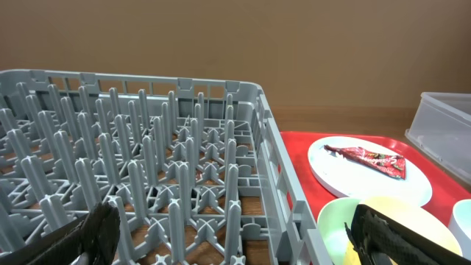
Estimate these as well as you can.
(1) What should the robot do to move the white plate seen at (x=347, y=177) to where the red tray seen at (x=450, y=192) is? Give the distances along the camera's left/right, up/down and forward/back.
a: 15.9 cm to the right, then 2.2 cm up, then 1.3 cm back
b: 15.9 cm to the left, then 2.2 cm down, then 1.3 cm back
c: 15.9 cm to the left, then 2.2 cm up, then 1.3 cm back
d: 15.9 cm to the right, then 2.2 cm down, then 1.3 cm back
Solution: d: 15.9 cm to the right, then 2.2 cm down, then 1.3 cm back
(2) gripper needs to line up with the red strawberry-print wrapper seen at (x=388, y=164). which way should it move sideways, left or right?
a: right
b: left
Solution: a: right
